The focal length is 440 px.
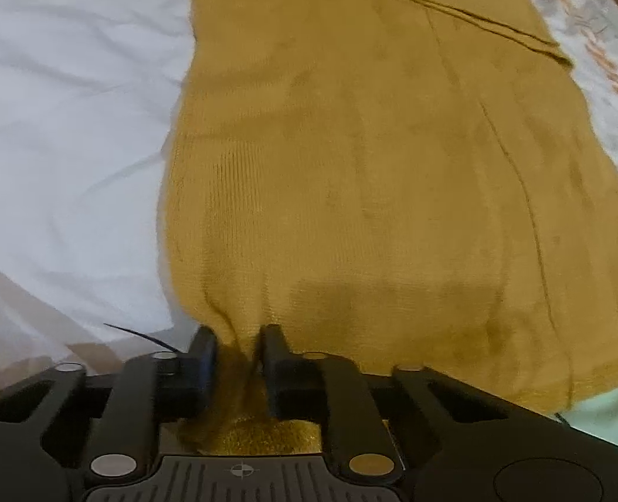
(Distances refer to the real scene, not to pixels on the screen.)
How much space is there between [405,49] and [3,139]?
248 mm

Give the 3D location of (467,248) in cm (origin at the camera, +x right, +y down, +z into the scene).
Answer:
(7.9, -0.1, 20.7)

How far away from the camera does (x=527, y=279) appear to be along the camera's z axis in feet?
0.710

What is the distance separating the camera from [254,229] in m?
0.166

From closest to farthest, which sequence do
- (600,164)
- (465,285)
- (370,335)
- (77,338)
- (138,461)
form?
1. (138,461)
2. (77,338)
3. (370,335)
4. (465,285)
5. (600,164)

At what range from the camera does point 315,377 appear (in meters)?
0.100

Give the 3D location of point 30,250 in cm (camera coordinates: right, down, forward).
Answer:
(-9.8, 0.0, 13.3)

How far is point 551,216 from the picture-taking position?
0.247 meters

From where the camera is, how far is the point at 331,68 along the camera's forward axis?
22.9 cm

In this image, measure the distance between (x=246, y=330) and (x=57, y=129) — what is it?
0.112 meters

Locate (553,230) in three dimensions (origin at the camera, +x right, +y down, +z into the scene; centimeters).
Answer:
(15.4, -1.2, 24.2)

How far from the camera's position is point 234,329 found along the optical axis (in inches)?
5.71

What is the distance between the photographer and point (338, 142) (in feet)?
0.667

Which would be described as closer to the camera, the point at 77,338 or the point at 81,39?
the point at 77,338

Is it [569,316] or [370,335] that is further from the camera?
[569,316]

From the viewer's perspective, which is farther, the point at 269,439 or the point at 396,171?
the point at 396,171

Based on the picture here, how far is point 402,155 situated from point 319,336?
10.9 centimetres

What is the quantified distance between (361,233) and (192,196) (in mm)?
72

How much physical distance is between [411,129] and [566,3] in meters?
0.608

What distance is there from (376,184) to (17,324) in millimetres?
160

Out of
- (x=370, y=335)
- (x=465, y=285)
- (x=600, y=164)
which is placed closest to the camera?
(x=370, y=335)

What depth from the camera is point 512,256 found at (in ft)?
0.718

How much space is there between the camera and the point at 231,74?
0.197 metres
